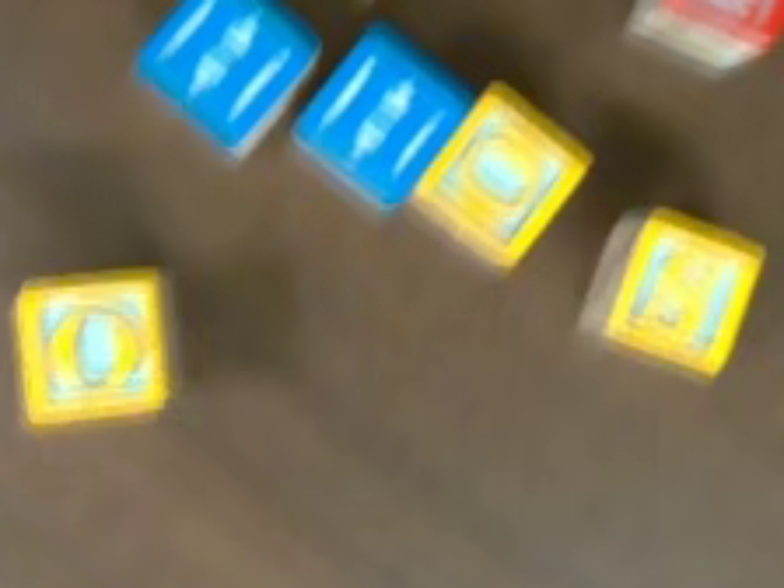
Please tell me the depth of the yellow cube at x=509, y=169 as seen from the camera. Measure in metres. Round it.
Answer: 0.27
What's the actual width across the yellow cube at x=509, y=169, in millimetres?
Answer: 29
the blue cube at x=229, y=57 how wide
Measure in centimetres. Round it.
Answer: 3
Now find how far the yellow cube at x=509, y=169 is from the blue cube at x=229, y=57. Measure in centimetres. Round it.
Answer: 7
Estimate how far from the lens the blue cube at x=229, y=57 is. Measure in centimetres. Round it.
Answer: 26
